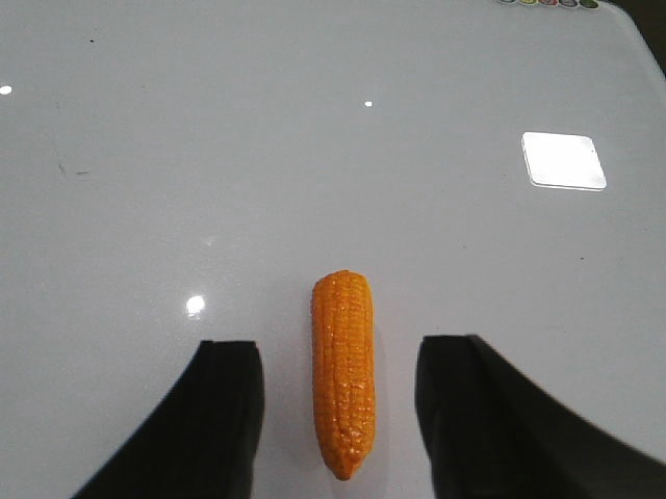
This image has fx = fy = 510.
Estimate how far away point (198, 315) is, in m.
0.39
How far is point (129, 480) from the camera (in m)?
0.07
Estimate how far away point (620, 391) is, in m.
0.36
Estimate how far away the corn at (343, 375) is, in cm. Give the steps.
Physical size ≈ 13.5 cm
Edges: (341, 270), (346, 479)
Apparent size = sqrt((346 - 341)^2 + (479 - 270)^2) = 209 px
Depth = focal length * physical size / apparent size = 510 * 13.5 / 209 = 32.9 cm
